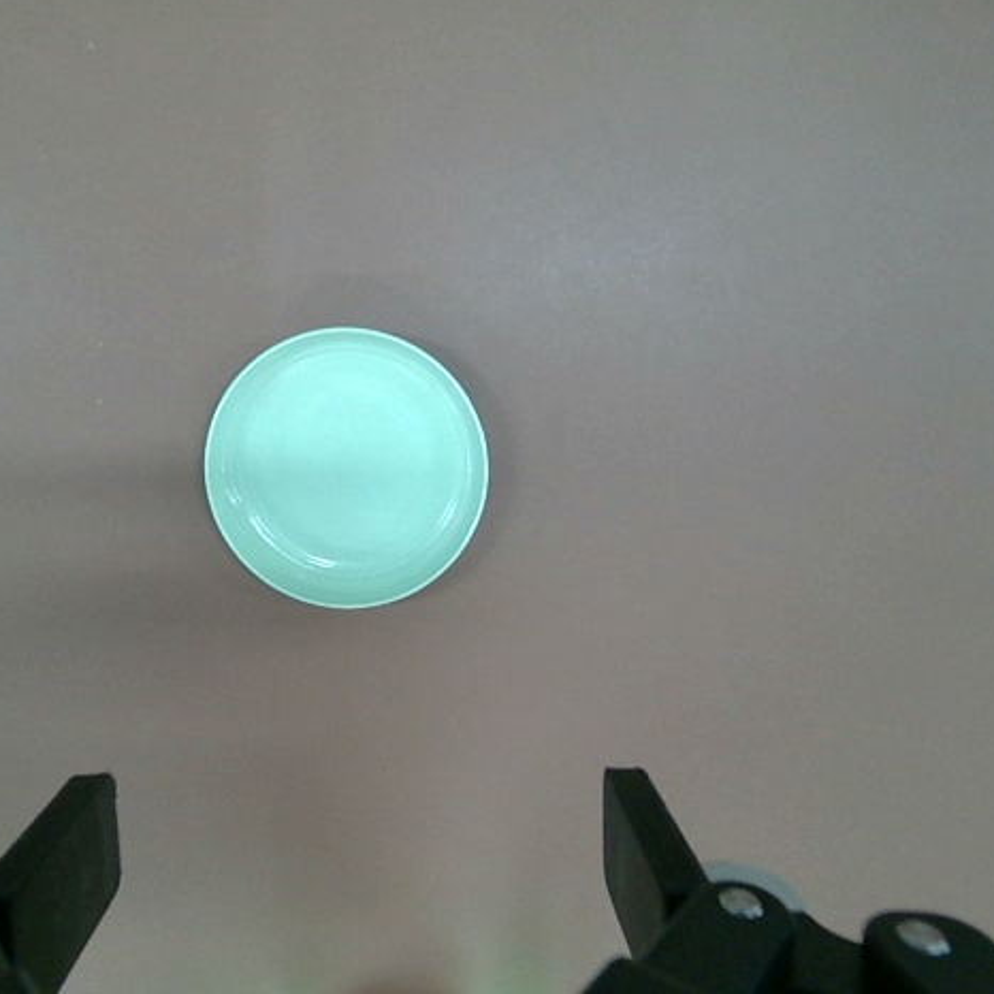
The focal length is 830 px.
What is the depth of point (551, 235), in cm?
56.9
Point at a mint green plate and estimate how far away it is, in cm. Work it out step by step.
Position in the image: (346, 444)
Edges: (205, 468), (487, 468)
Size in the image = 487 - 205 = 282 px
True size: about 19.8 cm
Distance from the camera = focal length * true size / size in the image = 830 * 19.8 / 282 = 58.3 cm
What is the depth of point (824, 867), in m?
0.647
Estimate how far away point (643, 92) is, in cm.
55.1
